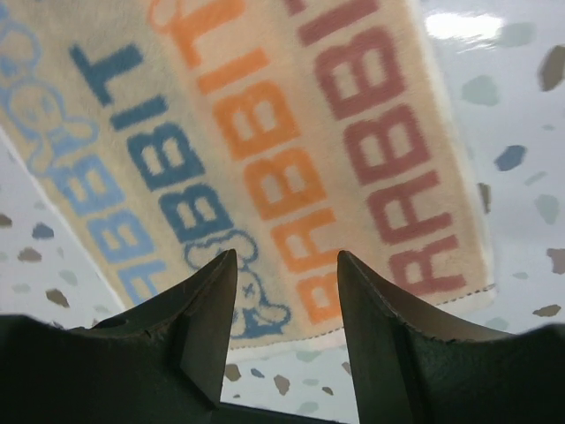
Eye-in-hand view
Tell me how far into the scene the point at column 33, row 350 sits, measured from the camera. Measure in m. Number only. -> 0.036
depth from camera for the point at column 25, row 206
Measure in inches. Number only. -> 9.5
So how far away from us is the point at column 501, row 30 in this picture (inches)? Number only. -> 6.5
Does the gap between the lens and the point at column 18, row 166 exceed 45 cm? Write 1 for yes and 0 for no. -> 0
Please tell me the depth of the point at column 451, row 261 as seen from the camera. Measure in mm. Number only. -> 212
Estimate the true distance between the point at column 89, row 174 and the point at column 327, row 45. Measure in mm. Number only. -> 167
